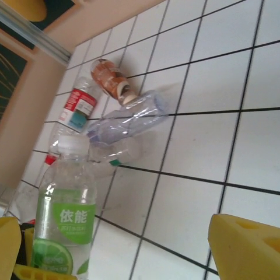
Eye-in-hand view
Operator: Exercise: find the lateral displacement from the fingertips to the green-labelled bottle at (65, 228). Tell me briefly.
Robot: It comes to 4.3 cm to the left.
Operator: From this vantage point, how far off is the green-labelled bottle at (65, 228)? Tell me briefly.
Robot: The green-labelled bottle at (65, 228) sits about 21.6 cm away.
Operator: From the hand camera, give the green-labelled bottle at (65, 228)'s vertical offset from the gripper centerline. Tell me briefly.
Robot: Nudge it 9.7 cm down.
